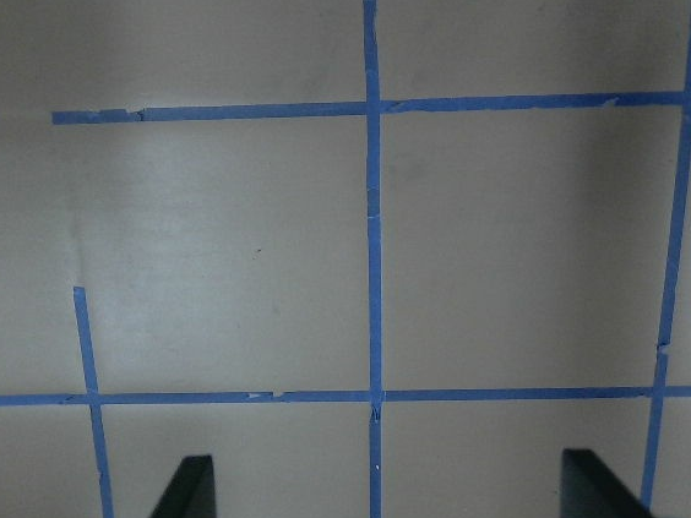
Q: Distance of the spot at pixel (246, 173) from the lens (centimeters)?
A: 44.7 cm
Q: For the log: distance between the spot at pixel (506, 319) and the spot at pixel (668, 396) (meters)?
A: 0.156 m
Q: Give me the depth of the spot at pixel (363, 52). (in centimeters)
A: 42.3 cm
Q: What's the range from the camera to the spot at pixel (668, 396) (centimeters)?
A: 48.3 cm
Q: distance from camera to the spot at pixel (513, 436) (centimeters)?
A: 49.5 cm
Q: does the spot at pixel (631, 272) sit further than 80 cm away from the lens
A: no
